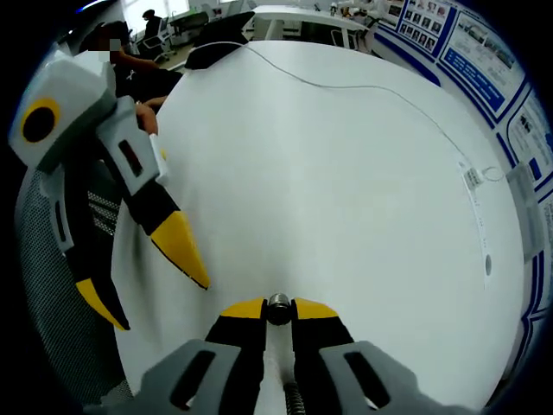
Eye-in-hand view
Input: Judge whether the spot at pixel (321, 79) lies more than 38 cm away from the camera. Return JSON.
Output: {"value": false}
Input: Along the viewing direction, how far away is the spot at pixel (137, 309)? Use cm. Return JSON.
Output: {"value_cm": 13.0}
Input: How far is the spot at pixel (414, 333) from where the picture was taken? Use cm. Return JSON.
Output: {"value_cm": 13.0}
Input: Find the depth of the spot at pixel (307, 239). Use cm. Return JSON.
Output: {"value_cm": 16.6}
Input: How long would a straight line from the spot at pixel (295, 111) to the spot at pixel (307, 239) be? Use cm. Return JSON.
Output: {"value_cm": 17.9}
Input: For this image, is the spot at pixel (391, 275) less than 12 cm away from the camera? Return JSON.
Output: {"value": false}
